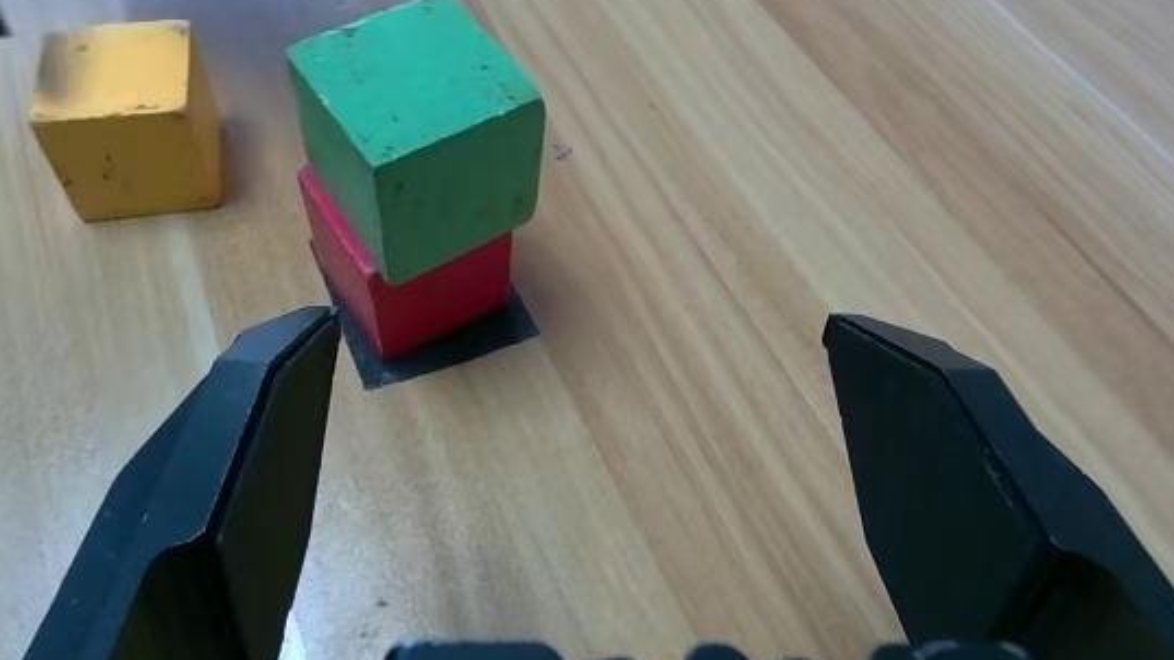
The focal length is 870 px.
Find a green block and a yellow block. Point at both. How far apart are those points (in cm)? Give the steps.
Green block: at (423, 114), depth ≈ 18.1 cm
Yellow block: at (125, 123), depth ≈ 23.2 cm
Gap in the image plane ≈ 8.6 cm
Depth gap = 23.2 − 18.1 = 5.1 cm
Total distance = √(gap in the image plane² + depth gap²) = √(8.6² + 5.1²) = 10.0 cm
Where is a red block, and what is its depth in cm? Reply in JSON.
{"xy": [403, 315], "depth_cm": 22.1}
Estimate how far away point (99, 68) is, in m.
0.241
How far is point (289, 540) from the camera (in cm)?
10.3
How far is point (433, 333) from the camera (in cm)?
23.5
